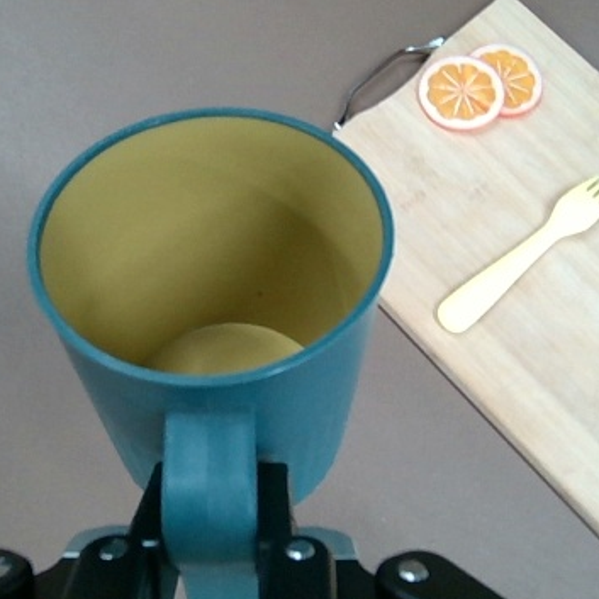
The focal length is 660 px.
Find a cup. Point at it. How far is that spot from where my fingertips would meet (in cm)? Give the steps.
Where the fingertips would meet: pixel (220, 527), depth ≈ 16.4 cm
Cup: pixel (212, 245), depth ≈ 19.7 cm
Ahead = object depth − fingertip depth = 19.7 − 16.4 = 3.3 cm
Right of the fingertips ≈ -0.4 cm
Down from the fingertips ≈ -7.2 cm
Total distance = √(ahead² + right² + down²) = √(3.3² + (-0.4)² + (-7.2)²) = 7.9 cm
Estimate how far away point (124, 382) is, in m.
0.13
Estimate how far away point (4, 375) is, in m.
0.41
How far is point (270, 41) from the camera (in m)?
0.48
